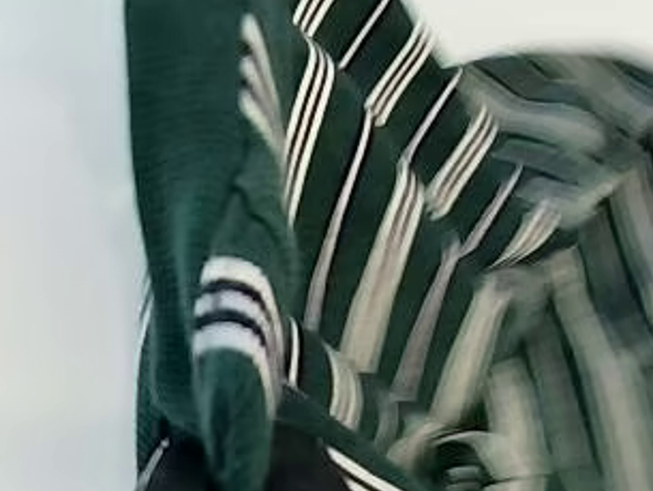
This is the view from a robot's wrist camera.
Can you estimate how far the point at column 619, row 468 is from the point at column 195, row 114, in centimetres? 20.8 cm.
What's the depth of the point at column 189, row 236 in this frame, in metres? 0.081 m.
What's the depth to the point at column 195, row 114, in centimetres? 9.2 cm.
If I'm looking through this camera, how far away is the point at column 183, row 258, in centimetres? 8.1 cm.
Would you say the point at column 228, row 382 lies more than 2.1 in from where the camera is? Yes.
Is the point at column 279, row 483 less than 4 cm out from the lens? No.
